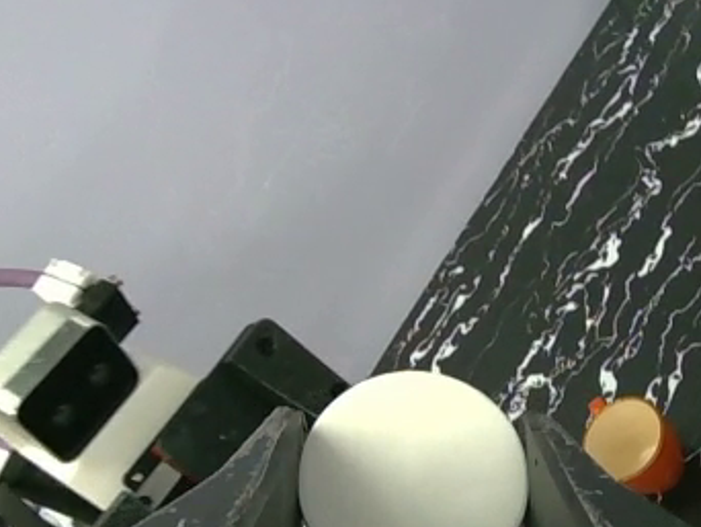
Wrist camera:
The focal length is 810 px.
For this photo, is the white cap seen at (419,497) or point (197,441) closer to the camera?
A) point (197,441) B) the white cap seen at (419,497)
Answer: B
So how much further back is point (240,76) than the orange cup seen at (636,441), then?
A) 31.1 cm B) 136.2 cm C) 65.1 cm
Answer: A
is point (609,5) further away than 58 cm from cam
A) Yes B) No
Answer: A
